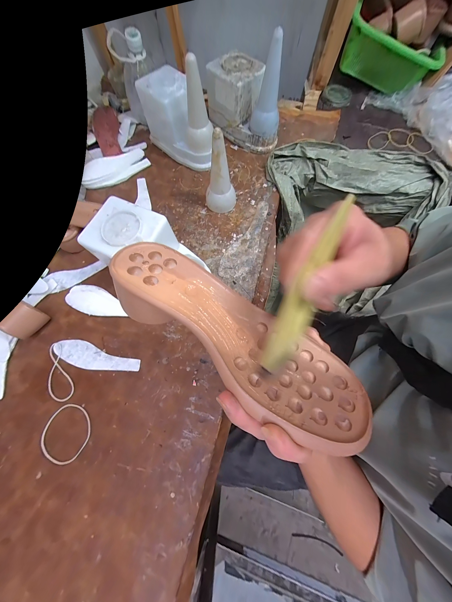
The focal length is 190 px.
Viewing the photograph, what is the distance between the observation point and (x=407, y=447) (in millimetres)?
196

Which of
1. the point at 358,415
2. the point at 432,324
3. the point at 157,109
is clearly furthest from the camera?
the point at 157,109

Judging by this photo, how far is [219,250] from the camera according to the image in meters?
0.422

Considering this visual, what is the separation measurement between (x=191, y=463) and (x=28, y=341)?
376mm

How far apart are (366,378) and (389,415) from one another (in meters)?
0.058

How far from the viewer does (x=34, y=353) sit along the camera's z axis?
0.367 meters

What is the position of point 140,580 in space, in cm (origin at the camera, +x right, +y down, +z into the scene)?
(-11.8, 38.4, 26.6)

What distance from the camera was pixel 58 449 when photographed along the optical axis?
31.6 cm

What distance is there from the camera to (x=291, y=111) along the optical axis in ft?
1.808

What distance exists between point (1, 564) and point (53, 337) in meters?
0.320

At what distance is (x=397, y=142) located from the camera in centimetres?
50.8

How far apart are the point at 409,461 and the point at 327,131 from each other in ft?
2.329

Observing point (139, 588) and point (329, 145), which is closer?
point (139, 588)

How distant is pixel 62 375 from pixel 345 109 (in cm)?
95.4

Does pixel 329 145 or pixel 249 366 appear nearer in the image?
pixel 249 366

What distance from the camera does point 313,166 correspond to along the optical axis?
480mm

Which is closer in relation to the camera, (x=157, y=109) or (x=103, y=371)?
(x=103, y=371)

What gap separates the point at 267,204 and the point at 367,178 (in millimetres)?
255

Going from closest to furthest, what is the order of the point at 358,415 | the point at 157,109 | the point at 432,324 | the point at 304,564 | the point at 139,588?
the point at 358,415
the point at 432,324
the point at 139,588
the point at 157,109
the point at 304,564

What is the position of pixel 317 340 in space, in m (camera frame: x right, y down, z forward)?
(0.089, 0.038, 0.188)

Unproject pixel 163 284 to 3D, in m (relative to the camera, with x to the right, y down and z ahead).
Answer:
(-0.055, -0.015, 0.169)

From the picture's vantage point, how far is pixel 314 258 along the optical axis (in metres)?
0.133

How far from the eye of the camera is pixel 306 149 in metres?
0.473
